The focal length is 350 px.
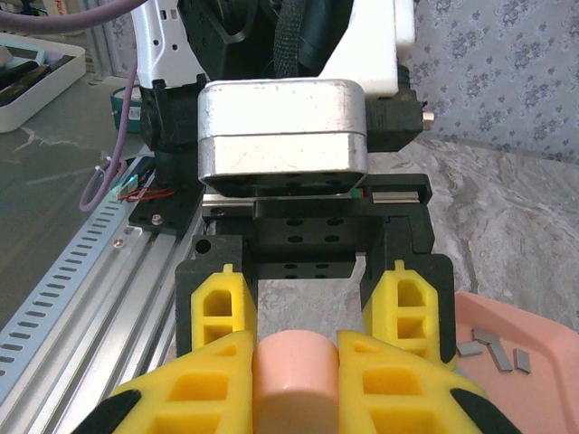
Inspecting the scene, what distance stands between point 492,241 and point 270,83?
0.50 meters

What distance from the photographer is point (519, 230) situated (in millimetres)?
514

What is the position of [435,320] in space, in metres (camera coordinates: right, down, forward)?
(0.052, 0.037, 0.127)

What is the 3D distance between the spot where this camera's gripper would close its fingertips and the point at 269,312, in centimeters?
27.9

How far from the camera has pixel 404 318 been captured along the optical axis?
0.13 m

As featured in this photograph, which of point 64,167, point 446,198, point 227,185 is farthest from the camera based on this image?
point 446,198

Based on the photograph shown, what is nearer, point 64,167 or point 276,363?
point 276,363

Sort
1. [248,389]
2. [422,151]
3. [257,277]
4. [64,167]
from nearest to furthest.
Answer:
[248,389] → [257,277] → [64,167] → [422,151]

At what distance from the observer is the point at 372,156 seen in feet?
2.00

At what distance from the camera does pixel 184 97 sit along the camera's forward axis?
37.8 centimetres

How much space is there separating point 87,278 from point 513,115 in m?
0.79

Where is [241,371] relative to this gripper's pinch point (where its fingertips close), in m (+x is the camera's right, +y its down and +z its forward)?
(-0.011, -0.004, -0.022)

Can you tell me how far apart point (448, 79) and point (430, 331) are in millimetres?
672

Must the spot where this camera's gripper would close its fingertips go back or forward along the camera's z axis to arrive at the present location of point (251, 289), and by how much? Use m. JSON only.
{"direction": "forward", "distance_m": 0.060}

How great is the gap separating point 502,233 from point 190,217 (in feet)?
1.43

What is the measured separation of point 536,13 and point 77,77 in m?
0.83

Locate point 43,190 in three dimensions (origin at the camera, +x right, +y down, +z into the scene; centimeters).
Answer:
(-31.8, -3.5, 45.1)

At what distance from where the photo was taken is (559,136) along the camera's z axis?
72.6 cm

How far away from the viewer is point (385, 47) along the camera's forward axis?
3.67 inches

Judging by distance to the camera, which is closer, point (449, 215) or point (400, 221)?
point (400, 221)

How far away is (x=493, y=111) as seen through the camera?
70.5cm

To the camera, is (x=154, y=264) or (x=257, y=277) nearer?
(x=257, y=277)

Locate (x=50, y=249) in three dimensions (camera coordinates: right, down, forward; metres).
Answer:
(-0.266, 0.035, 0.387)

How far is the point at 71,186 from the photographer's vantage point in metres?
0.46

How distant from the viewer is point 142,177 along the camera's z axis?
495mm

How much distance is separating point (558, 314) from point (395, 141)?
44.1 cm

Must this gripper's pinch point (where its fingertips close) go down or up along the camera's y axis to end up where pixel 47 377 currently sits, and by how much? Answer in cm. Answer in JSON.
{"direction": "down", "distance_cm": 9.9}
